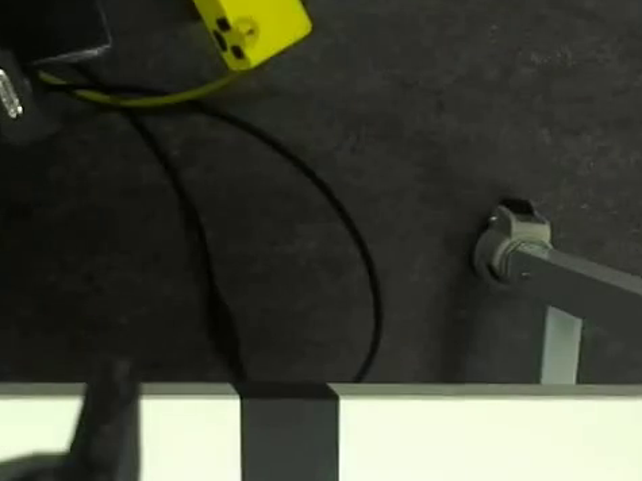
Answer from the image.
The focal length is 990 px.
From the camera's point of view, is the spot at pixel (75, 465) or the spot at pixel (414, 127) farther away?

That would be the spot at pixel (414, 127).

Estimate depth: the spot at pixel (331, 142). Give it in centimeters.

124.2 cm or so.

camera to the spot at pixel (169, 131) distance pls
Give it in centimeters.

I'd say 119.6 cm.

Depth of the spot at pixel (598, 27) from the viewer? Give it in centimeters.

About 130.1 cm from the camera.

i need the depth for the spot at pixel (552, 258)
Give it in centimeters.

114.7 cm from the camera.

